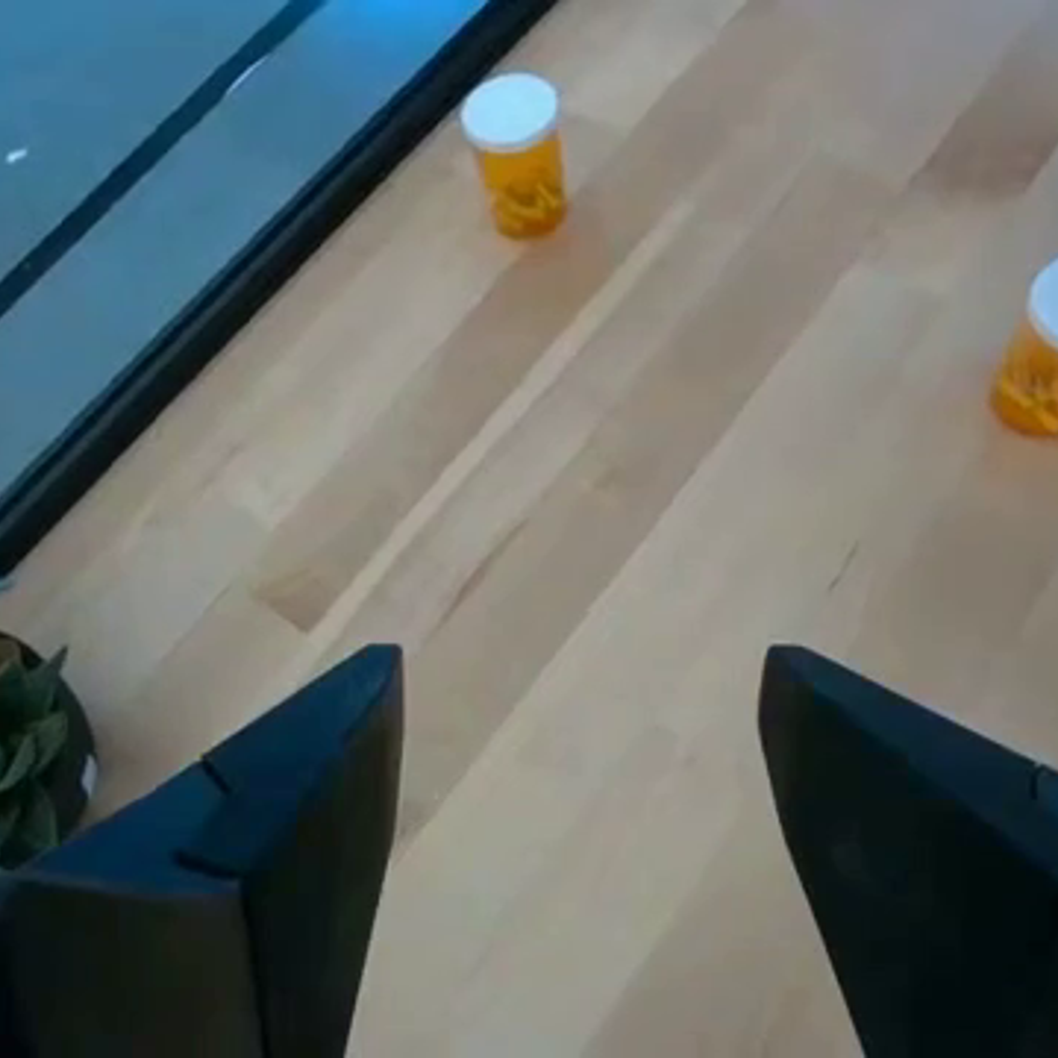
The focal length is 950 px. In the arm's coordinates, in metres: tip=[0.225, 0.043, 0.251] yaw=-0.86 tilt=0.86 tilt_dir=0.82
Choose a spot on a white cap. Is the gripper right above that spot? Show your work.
White cap: pixel (506, 116)
Where the gripper would land: (613, 947)
Offset right in the image: about -0.028 m
Offset up in the image: about 0.346 m
Image right, in the arm's axes = (cos(yaw), sin(yaw)) = (cos(-0.86), sin(-0.86)) = (0.652, -0.758)
Image up, in the arm's axes = (-sin(yaw), cos(yaw)) = (0.758, 0.652)
Move = offset right * image right + offset up * image up = -0.028 * (0.652, -0.758) + 0.346 * (0.758, 0.652) = (0.244, 0.247) m
Goal = tip + move = (0.225, 0.043) + (0.244, 0.247) = (0.469, 0.290) m
Length of the move = sqrt(0.244^2 + 0.247^2) = 0.347 m
Lined up (within 0.02 m)? 0.347 >= 0.02, so no
